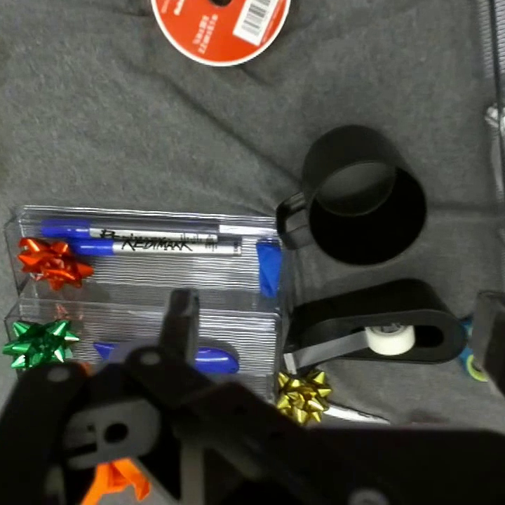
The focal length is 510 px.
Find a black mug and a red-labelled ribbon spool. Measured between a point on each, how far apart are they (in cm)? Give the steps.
Black mug: at (359, 192), depth ~ 41.2 cm
Red-labelled ribbon spool: at (207, 35), depth ~ 37.3 cm
Difference across the image ~ 16.1 cm
Depth difference = 41.2 - 37.3 = 3.9 cm
Distance = sqrt(difference across the image**2 + depth difference**2) = sqrt(16.1**2 + 3.9**2) = 16.6 cm
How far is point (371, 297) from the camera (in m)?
0.474
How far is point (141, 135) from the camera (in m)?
0.435
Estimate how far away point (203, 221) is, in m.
0.470
